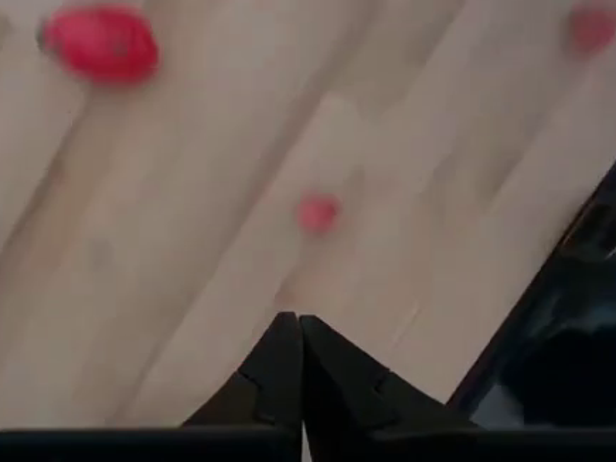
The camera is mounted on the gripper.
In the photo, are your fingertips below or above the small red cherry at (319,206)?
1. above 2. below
2

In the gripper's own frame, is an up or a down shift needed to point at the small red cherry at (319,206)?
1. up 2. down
2

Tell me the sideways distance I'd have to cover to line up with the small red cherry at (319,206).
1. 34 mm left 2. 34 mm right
2

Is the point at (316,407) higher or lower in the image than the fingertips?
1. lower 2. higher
1

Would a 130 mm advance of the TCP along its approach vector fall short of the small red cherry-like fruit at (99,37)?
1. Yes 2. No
1

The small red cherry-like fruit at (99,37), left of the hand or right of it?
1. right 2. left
2

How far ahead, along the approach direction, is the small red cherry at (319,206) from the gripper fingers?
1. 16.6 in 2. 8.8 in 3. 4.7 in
2

